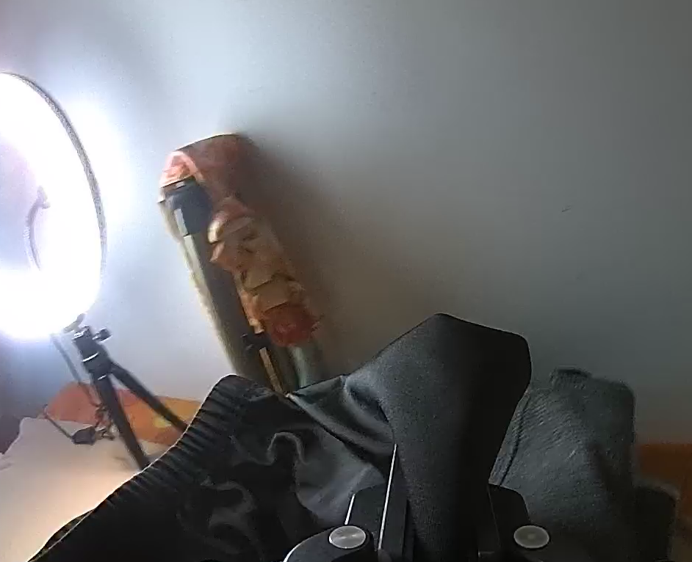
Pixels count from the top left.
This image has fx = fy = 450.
Could you check which is nearer to the camera, the spot at pixel (x=519, y=136) or the spot at pixel (x=684, y=398)? Tell me briefly. Answer: I'd say the spot at pixel (x=519, y=136).
Find the depth of the spot at pixel (x=491, y=420). I need it in centimetres. No need to be exact. Tell me briefly. Answer: I'd estimate 10 centimeters.
Tell me if the spot at pixel (x=373, y=156) is farther away than the grey garment at (x=579, y=438). Reply YES or NO. Answer: YES
